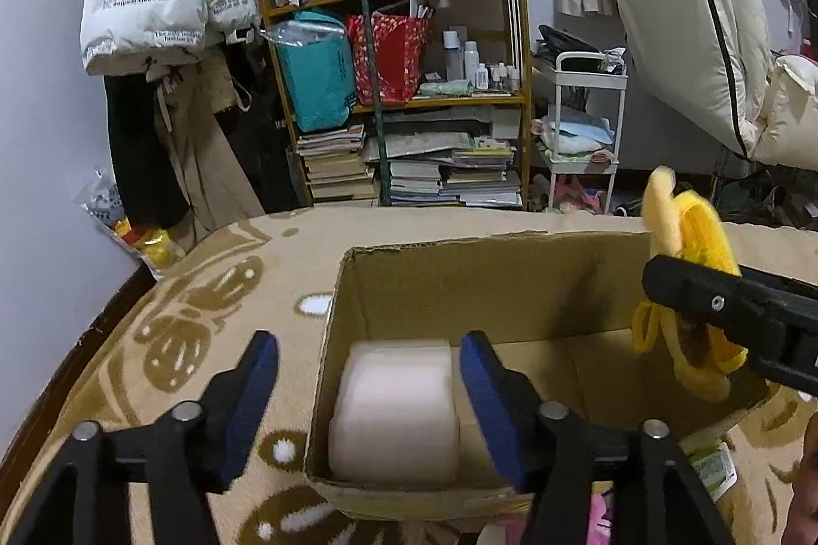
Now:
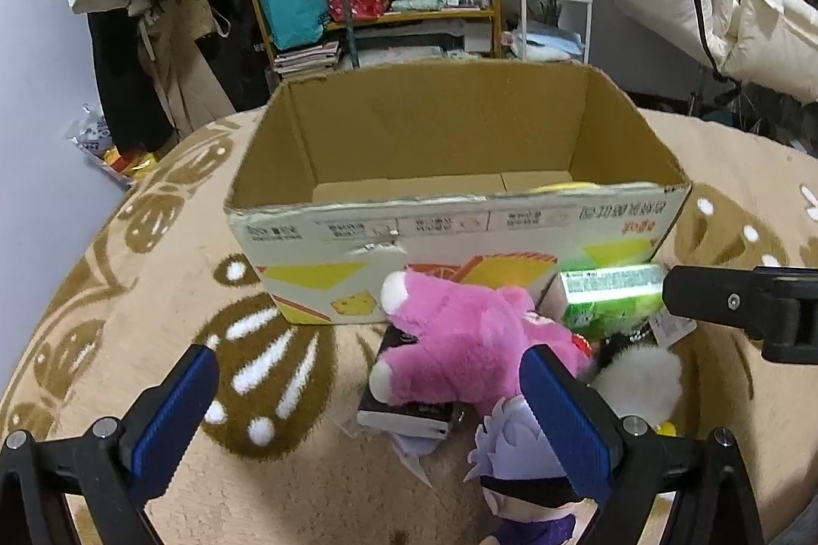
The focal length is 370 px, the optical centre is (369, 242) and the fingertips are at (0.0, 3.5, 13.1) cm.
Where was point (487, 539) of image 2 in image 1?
out of view
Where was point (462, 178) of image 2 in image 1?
[526, 350]
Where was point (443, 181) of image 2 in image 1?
[507, 355]
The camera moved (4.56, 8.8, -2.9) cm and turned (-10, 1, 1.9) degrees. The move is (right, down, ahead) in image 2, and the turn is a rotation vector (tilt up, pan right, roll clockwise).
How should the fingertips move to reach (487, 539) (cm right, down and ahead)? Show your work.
Same point in image 1: out of view, so can't triangulate
Depth by eye ≈ 12.1 cm
Right of the camera ≈ 5.4 cm
Down from the camera ≈ 13.5 cm
From the fingertips = (right, down, depth) − fingertips = (5.4, 13.5, 12.1) − (0.0, 3.5, 13.1) = (5.4, 10.0, -1.0) cm
Between the fingers? no
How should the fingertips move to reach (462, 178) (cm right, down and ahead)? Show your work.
Same point in image 1: (526, 350)
Lens distortion: too large to triangulate
Depth by eye ≈ 31.7 cm
Right of the camera ≈ 8.2 cm
Down from the camera ≈ -5.7 cm
From the fingertips = (right, down, depth) − fingertips = (8.2, -5.7, 31.7) − (0.0, 3.5, 13.1) = (8.2, -9.2, 18.6) cm
Between the fingers? no
